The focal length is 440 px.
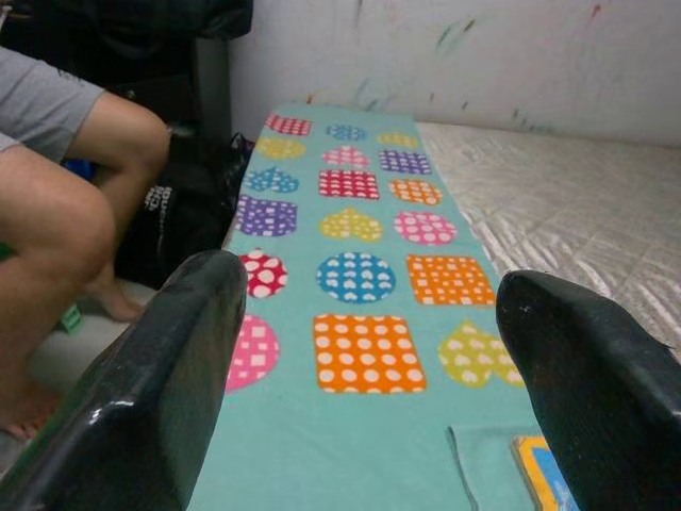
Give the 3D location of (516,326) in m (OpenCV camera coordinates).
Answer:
(0.037, 0.016, 0.094)

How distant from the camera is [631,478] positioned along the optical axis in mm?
61

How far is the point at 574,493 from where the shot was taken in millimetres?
75

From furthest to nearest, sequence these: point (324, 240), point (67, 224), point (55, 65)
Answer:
1. point (55, 65)
2. point (324, 240)
3. point (67, 224)

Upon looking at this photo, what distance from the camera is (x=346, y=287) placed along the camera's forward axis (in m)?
0.689

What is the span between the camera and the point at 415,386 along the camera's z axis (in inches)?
21.15

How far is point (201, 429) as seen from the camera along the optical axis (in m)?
0.074

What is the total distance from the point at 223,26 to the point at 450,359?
0.895 meters

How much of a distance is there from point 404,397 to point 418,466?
0.289 feet

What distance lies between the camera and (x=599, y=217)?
3.346 feet

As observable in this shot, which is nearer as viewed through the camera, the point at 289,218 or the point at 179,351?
the point at 179,351

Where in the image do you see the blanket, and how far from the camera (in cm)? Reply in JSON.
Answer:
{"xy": [362, 267], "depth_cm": 74.2}

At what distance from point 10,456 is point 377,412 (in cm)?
72.8

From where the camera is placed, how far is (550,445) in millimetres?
82

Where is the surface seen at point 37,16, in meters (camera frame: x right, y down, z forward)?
(-0.685, -0.525, 0.956)

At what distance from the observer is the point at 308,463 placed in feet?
1.432

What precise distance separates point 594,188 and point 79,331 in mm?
1372

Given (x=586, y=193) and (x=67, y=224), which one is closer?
(x=67, y=224)
